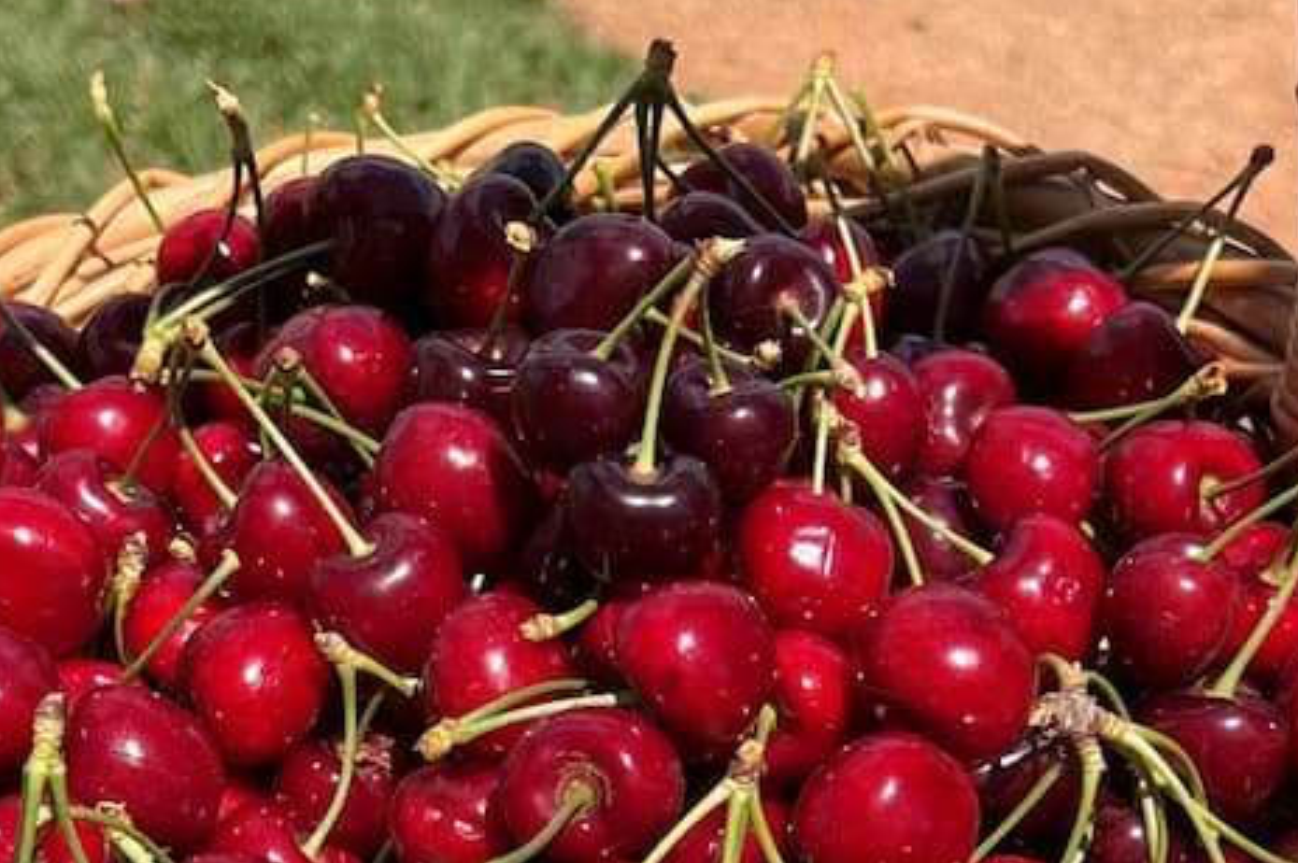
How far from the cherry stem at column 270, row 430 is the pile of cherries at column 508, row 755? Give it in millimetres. Somewhere around 62 mm.
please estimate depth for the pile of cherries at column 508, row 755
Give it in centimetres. I'd estimate 53.4 cm.
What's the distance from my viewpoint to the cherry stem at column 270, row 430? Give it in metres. About 0.565 m.
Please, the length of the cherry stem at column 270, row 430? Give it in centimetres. I'd say 4.0 cm.
